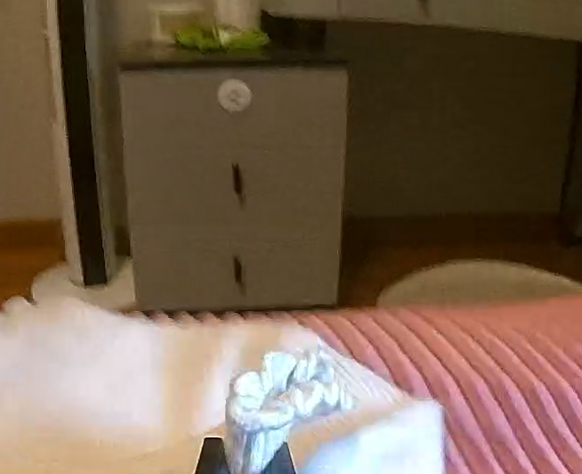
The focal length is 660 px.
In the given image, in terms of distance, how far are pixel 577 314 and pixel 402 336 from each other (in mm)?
109

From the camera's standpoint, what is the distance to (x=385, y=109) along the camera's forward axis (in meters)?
1.59

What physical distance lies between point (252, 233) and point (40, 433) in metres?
1.01

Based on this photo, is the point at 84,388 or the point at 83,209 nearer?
the point at 84,388

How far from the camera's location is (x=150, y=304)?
50.56 inches

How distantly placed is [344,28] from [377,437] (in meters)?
1.41

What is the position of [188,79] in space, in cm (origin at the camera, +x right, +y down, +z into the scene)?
(-17.4, -27.3, 111.4)

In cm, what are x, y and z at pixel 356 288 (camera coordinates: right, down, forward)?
(14.6, 11.2, 146.8)

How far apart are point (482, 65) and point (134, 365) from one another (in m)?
1.47

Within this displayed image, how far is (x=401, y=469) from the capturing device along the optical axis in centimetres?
20.5

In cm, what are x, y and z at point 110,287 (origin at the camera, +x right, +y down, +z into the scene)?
(-39.4, 10.7, 141.3)

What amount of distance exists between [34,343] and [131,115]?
886mm

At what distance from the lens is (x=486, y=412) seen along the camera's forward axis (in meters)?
0.28

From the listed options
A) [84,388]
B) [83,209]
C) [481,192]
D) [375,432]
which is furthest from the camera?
[481,192]

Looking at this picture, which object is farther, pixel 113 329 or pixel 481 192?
pixel 481 192

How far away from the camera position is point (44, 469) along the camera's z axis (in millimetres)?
223

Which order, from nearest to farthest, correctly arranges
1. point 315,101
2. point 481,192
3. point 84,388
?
1. point 84,388
2. point 315,101
3. point 481,192

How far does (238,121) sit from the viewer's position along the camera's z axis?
115.5 centimetres

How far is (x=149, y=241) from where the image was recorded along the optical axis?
1227 millimetres

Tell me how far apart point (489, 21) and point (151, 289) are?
0.82 metres

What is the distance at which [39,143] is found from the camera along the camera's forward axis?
1579 millimetres

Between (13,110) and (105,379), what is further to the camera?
(13,110)

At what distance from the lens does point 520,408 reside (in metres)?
0.28
